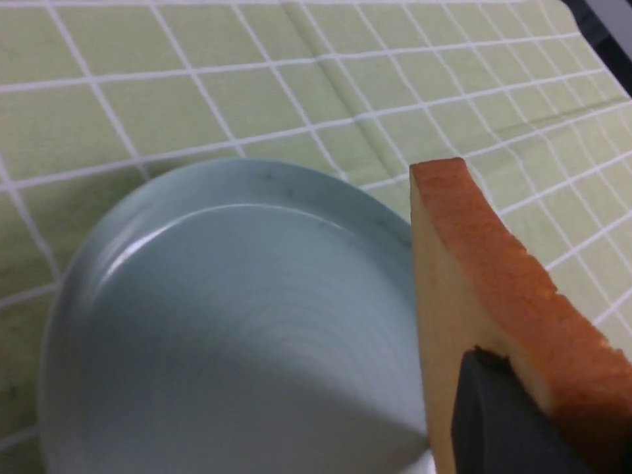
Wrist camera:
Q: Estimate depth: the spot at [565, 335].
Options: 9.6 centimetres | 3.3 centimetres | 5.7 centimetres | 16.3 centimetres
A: 9.6 centimetres
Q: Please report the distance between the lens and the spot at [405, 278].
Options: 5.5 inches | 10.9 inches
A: 10.9 inches
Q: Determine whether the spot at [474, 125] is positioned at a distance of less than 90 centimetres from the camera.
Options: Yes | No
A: Yes
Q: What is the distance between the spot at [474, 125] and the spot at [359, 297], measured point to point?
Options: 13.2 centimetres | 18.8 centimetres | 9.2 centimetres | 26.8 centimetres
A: 18.8 centimetres
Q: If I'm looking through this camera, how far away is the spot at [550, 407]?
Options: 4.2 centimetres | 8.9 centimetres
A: 8.9 centimetres
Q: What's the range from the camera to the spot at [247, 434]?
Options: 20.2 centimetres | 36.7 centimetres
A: 20.2 centimetres
